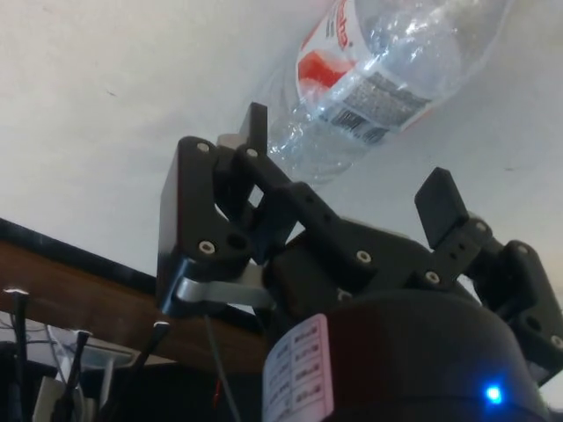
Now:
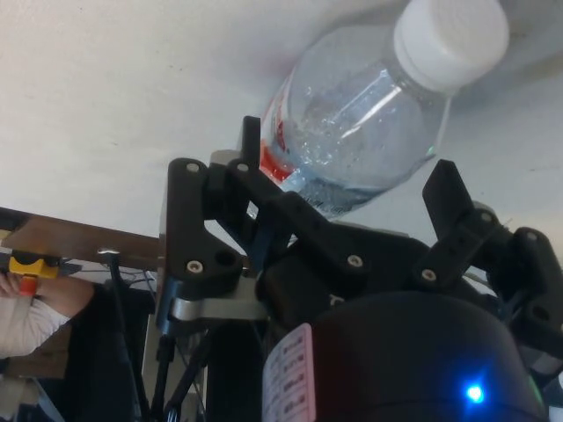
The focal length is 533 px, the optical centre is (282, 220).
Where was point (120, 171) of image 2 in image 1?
[100, 140]
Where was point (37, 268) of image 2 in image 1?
out of view
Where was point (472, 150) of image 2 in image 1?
[464, 137]
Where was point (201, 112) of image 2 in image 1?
[224, 54]
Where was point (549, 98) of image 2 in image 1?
[550, 70]
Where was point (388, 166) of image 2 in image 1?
[448, 62]
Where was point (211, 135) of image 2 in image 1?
[221, 91]
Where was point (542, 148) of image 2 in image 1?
[525, 138]
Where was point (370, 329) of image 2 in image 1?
on the gripper
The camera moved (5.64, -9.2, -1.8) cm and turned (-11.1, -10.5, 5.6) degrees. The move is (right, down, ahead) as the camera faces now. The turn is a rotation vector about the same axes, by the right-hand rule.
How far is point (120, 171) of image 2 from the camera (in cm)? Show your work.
Match in image 1: (100, 140)
Lens distortion: small
With the camera's turn undone = (100, 140) rotated by (11.1, 10.5, -5.6) degrees = (186, 50)
Shift in y = 50 - 171 = -121 px
Pixels from centre = 50 - 220 = -170 px
Depth = (focal length · move down - pixels from centre · move ahead) / shift = (533 · (-9.2) - (-170) · (-1.8)) / (-121) = (-4903.6 - 306) / (-121) = -5209.6 / (-121) = 43.1 cm
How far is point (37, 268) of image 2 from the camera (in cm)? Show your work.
Match in image 1: out of view, so can't triangulate
Estimated depth ≈ 120.2 cm
